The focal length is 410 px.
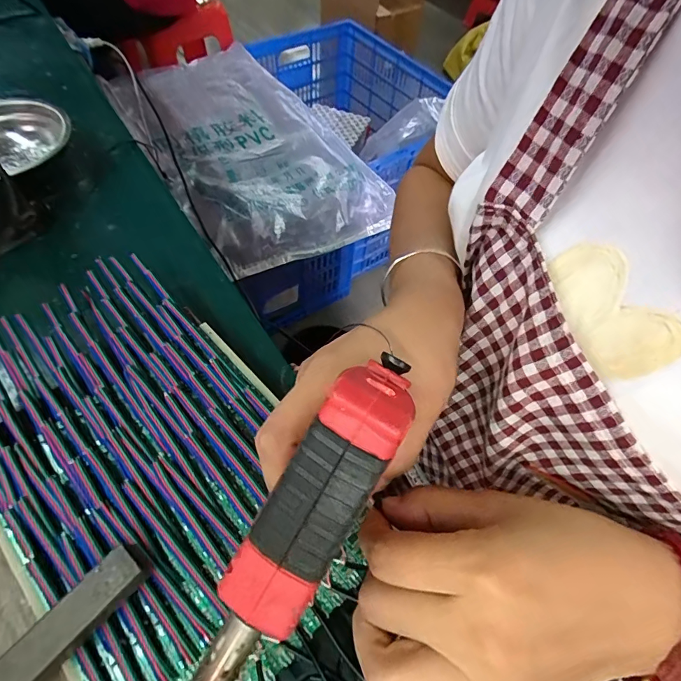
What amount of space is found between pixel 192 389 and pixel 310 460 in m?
0.167

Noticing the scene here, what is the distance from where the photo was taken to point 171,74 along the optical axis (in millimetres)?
1021

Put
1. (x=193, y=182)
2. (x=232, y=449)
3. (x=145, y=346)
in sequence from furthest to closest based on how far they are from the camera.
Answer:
(x=193, y=182) > (x=145, y=346) > (x=232, y=449)

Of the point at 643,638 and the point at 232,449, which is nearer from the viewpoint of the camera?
the point at 643,638

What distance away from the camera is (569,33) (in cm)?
19.1

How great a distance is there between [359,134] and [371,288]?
1.696 ft

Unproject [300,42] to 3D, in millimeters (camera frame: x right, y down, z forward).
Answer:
(-130, -960, 1313)

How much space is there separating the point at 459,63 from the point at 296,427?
94.62 inches

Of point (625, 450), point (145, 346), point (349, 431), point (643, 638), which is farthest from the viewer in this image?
point (145, 346)

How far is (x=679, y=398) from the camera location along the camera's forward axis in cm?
16.3

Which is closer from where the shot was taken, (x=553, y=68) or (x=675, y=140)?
(x=675, y=140)

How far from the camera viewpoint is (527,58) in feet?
0.749

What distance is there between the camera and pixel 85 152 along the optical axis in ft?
1.446

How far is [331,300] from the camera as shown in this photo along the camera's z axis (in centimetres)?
123.3

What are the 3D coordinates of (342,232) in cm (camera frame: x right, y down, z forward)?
(0.5, -23.5, 88.4)

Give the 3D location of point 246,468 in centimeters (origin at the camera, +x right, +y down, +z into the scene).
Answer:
(-5.8, 7.9, 25.0)

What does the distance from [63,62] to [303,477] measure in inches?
25.69

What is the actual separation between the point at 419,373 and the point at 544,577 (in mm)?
89

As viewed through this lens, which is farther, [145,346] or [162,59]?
[162,59]

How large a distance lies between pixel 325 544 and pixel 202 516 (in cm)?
14.0

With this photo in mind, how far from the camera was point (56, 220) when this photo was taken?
0.391m

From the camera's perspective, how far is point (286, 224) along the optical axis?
0.811 metres

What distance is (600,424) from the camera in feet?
0.602
